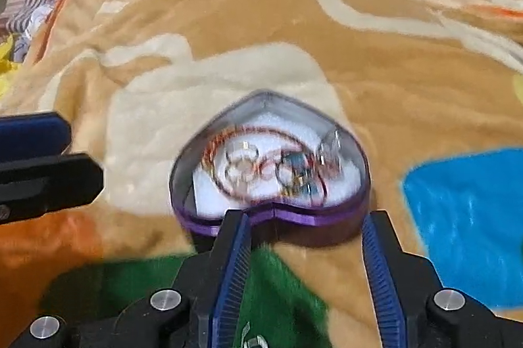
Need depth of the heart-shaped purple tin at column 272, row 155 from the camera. 22.6 cm.
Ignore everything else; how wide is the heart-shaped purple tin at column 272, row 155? 10.0 cm.
